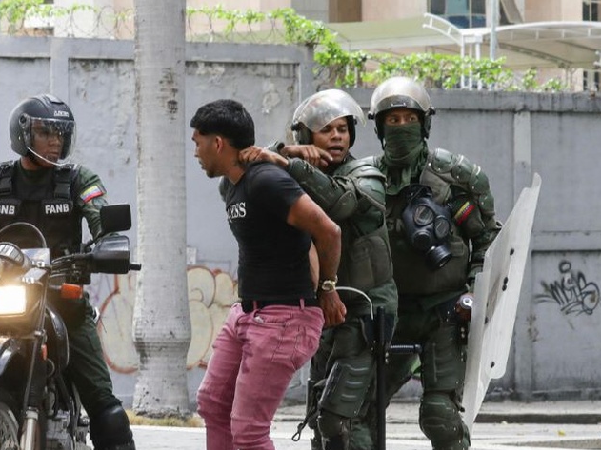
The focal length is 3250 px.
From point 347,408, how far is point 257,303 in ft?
4.07

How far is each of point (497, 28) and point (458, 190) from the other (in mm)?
36512

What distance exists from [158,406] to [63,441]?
1150 centimetres

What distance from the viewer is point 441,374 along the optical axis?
47.4 ft

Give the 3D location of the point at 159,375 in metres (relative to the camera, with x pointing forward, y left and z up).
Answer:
(24.44, 1.06, -1.13)

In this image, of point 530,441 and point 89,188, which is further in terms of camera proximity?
point 530,441

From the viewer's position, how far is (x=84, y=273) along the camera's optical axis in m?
13.3

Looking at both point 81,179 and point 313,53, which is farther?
point 313,53

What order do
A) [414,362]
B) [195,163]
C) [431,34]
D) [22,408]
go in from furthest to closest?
[431,34], [195,163], [414,362], [22,408]

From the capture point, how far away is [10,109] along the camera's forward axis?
89.9 feet

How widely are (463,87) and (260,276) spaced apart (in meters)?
19.7

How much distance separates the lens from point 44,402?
12.9 m

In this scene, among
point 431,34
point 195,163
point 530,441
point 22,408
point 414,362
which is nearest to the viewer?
point 22,408

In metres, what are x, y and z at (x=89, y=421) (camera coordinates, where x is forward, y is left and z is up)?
(14.01, 0.91, -0.85)

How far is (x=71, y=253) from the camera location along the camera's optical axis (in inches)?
553

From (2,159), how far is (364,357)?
1324cm

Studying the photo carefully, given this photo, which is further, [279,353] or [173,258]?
[173,258]

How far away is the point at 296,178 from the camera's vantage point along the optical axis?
513 inches

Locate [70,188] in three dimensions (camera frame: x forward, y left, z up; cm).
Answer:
(1396, 99, 16)

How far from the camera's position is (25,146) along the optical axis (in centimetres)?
1381

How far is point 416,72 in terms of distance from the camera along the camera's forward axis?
31.7 m

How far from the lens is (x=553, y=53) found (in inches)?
2072

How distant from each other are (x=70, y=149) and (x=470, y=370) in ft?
6.93
